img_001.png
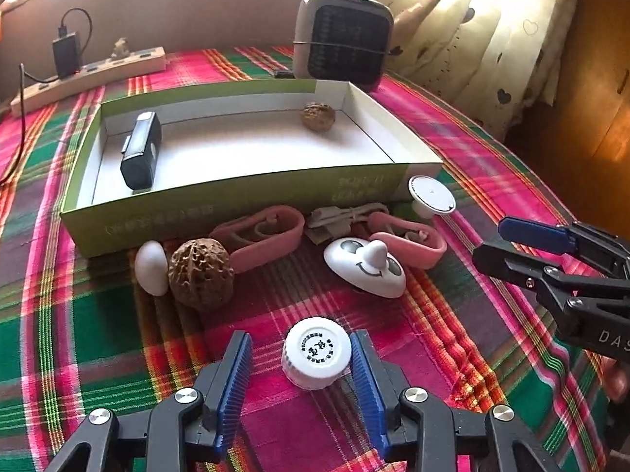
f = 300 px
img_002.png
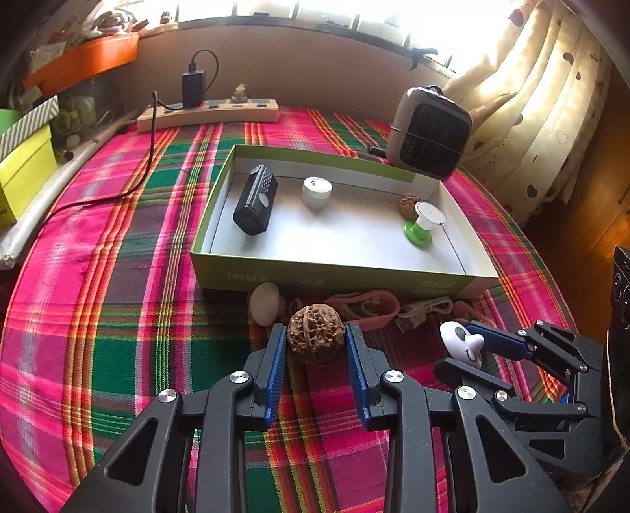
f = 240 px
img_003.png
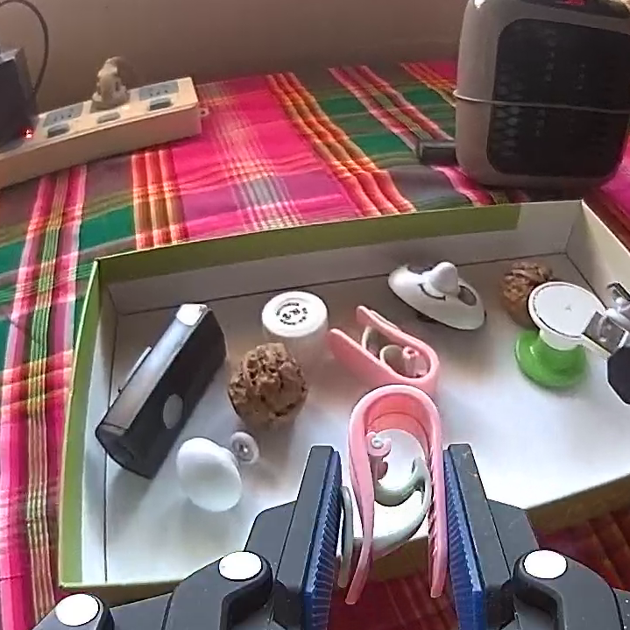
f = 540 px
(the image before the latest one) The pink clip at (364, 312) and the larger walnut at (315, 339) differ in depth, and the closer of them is the larger walnut.
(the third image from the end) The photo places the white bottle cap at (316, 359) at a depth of 11.1 cm.
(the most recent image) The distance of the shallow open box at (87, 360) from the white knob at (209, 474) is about 6.8 cm.
